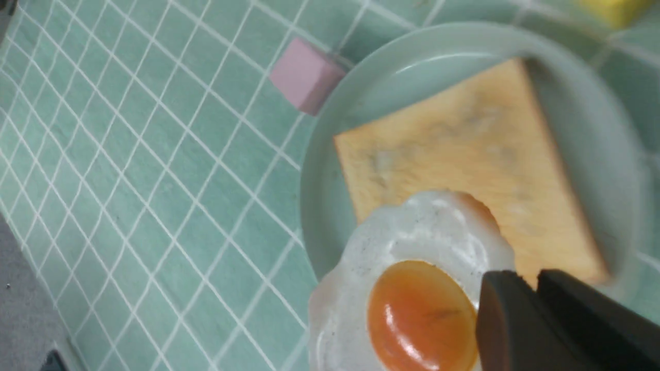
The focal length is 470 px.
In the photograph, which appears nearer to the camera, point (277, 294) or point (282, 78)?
point (282, 78)

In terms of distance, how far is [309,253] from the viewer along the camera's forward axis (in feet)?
0.971

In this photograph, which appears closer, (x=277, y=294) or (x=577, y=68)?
(x=577, y=68)

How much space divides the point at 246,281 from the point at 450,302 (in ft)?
0.811

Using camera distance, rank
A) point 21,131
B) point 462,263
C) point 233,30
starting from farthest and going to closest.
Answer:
point 21,131
point 233,30
point 462,263

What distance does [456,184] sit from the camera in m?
0.244

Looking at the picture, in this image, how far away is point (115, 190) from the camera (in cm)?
44.9

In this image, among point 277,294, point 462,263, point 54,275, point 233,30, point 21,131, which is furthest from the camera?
point 21,131

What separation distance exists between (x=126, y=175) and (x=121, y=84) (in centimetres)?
9.3

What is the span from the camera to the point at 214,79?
0.390 m

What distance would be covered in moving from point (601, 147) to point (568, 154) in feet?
0.050

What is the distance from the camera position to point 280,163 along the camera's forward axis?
1.123 feet

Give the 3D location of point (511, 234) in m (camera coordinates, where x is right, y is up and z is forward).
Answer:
(0.083, -0.020, 0.227)

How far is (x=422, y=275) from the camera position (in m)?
0.131

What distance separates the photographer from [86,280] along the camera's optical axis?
1.506ft

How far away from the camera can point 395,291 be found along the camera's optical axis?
13.5 centimetres

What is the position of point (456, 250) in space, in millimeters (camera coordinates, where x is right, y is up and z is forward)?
(32, -15, 129)

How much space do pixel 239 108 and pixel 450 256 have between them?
0.278m

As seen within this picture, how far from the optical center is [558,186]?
21.9 centimetres

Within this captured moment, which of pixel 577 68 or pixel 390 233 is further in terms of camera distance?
pixel 577 68

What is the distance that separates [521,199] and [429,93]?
0.087m

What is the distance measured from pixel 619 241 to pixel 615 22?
105mm

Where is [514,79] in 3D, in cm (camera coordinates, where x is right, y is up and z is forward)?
(8.8, 5.8, 23.8)
